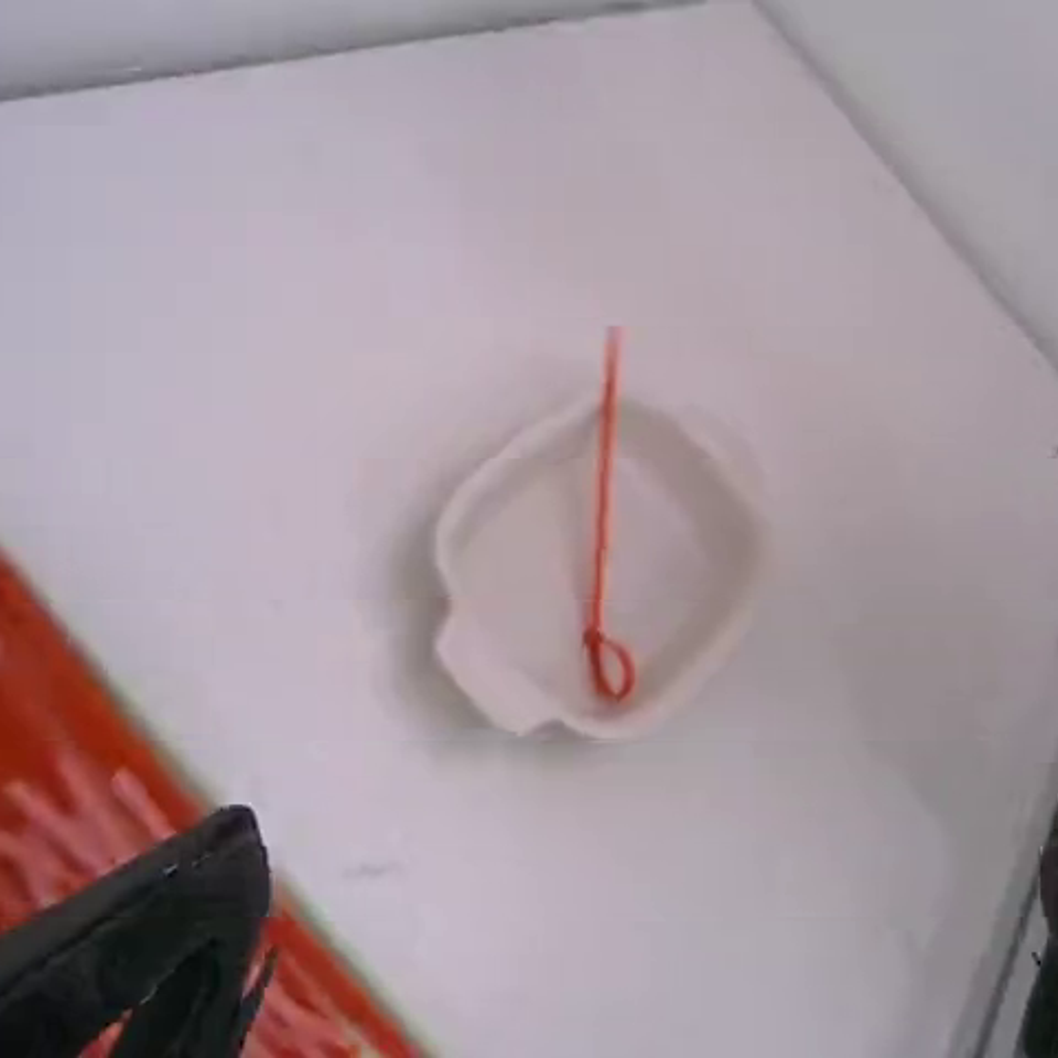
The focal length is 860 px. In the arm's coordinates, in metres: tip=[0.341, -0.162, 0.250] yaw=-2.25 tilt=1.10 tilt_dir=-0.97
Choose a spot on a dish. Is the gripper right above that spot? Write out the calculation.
Dish: at (486, 668)
Going straight down, the gripper lands at: (263, 1005)
Error right in the picture ~ 0.056 m
Error up in the picture ~ 0.126 m
Picture right, in the arm's axes = (cos(yaw), sin(yaw)) = (cos(-2.25), sin(-2.25)) = (-0.628, -0.778)
Picture up, in the arm's axes = (-sin(yaw), cos(yaw)) = (0.778, -0.628)
Move = error right * picture right + error up * picture up = 0.056 * (-0.628, -0.778) + 0.126 * (0.778, -0.628) = (0.063, -0.123) m
Goal = tip + move = (0.341, -0.162) + (0.063, -0.123) = (0.404, -0.285) m
Distance to move = sqrt(0.063**2 + (-0.123)**2) = 0.138 m
Lined up (within 0.02 m)? 0.138 >= 0.02, so no
